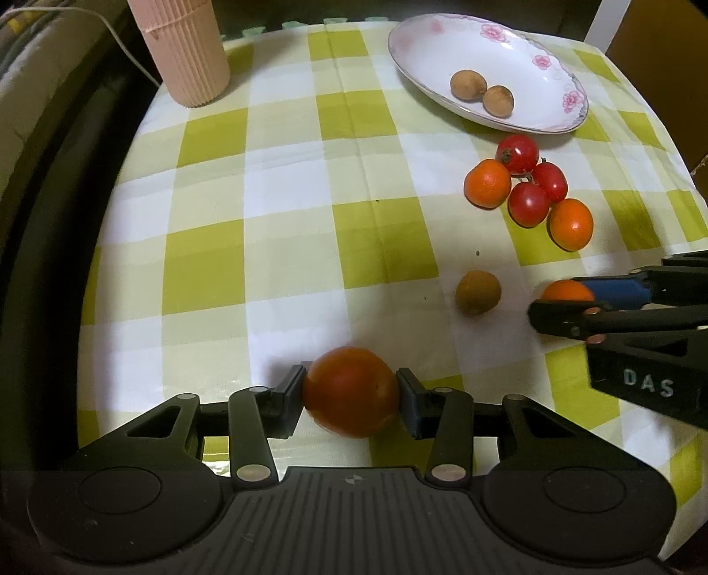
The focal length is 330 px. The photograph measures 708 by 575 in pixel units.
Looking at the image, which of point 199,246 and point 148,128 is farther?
point 148,128

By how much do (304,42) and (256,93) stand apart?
9.2cm

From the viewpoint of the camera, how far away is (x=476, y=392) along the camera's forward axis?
0.164 m

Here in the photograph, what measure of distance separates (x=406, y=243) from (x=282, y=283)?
7.5cm

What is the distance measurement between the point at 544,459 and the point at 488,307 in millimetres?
120

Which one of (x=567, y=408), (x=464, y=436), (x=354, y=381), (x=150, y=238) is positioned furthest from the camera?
(x=150, y=238)

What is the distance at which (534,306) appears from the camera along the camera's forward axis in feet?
0.495

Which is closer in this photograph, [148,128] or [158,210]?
[158,210]

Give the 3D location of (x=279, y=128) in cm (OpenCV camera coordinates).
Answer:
(-5.3, -12.6, 21.8)

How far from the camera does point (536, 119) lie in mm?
216

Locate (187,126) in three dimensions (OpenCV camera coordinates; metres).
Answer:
(-0.135, -0.142, 0.222)

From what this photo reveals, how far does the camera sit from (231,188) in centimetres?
20.2

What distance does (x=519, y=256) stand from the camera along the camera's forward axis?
0.622 ft

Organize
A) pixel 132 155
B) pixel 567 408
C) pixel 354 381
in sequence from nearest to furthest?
1. pixel 354 381
2. pixel 567 408
3. pixel 132 155

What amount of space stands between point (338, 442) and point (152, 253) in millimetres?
162

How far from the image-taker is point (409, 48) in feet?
0.741

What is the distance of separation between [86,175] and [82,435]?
0.637 feet

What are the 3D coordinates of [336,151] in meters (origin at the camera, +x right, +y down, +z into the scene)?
(-0.011, -0.101, 0.212)

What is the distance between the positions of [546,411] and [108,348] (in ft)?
0.743

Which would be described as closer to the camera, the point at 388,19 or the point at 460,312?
the point at 460,312

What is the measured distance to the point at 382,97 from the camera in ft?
0.753

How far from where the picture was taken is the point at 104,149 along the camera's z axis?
20.2cm

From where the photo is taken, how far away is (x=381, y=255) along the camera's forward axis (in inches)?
7.41
